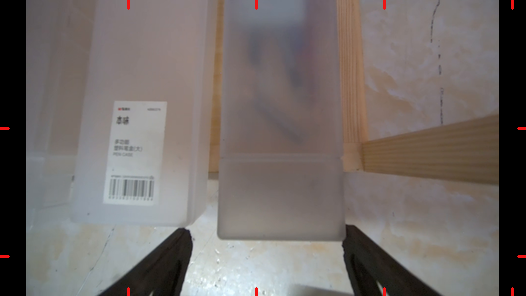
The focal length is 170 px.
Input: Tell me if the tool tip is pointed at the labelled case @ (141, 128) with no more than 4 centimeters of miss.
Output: No.
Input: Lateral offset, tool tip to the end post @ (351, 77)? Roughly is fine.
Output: Right by 7 centimeters.
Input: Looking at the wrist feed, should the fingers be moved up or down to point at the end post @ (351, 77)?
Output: Up.
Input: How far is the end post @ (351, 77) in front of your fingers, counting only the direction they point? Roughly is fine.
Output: 8 centimeters.
